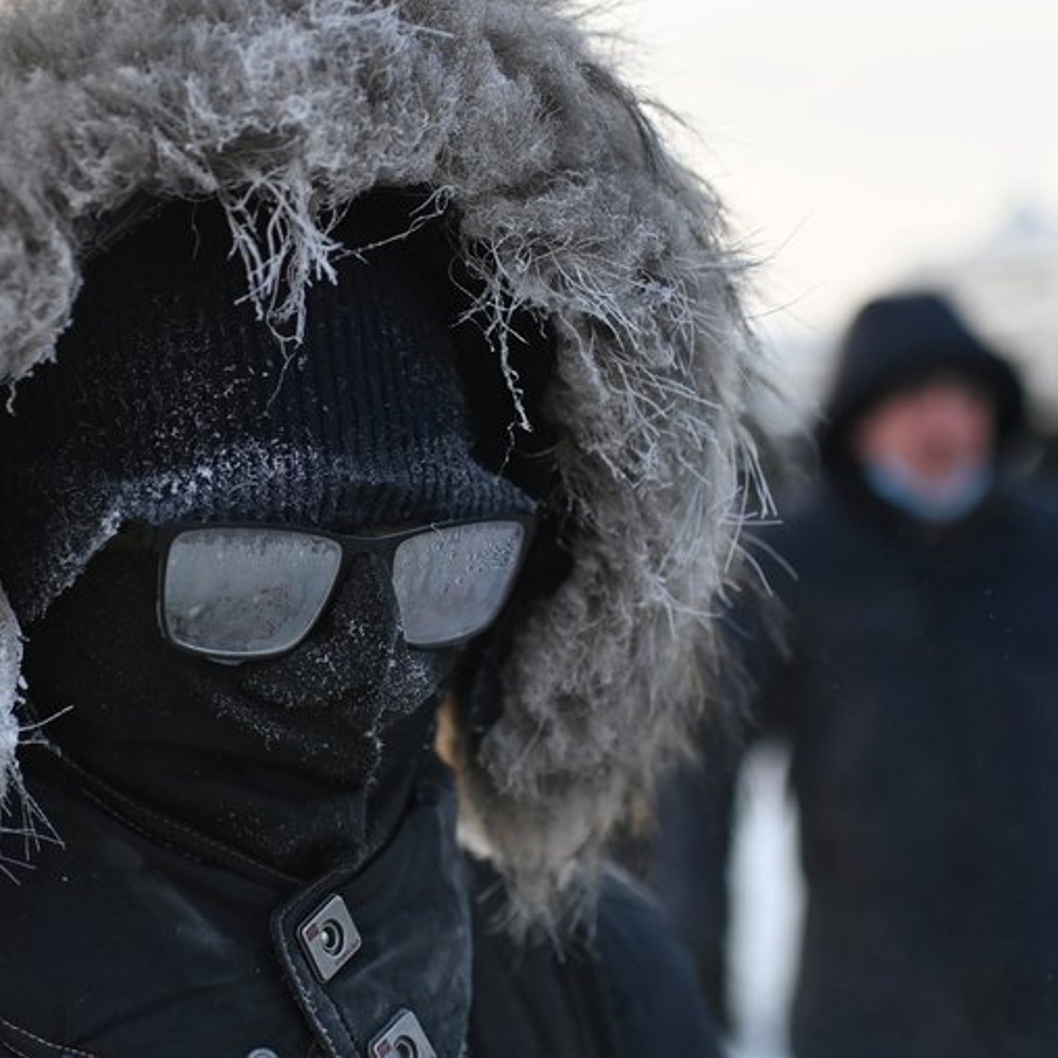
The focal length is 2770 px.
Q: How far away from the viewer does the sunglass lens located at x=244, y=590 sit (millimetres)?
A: ~1070 millimetres.
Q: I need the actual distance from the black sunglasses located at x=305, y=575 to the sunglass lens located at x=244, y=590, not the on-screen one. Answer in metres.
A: ~0.025 metres.
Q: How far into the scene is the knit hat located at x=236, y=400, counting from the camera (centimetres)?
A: ~109.0 centimetres.
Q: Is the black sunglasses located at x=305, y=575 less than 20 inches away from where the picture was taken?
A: No.
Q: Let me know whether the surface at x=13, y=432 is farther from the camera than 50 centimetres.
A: Yes.
